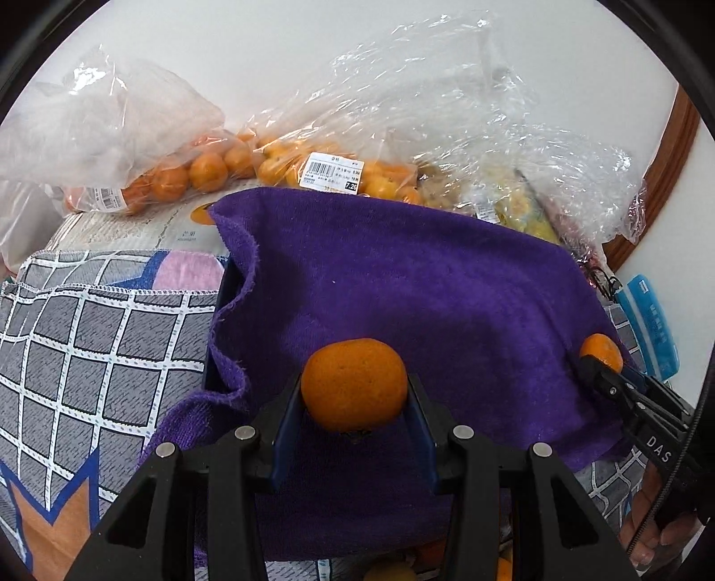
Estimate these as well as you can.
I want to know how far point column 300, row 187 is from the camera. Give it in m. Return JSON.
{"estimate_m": 0.228}

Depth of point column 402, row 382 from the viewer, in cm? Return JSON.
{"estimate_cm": 9.7}

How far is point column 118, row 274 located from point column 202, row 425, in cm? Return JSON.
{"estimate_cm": 14.1}

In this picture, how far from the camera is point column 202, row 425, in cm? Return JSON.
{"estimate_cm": 8.2}

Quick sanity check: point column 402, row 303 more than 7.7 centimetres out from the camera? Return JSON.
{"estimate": true}

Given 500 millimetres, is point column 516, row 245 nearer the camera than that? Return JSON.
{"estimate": true}

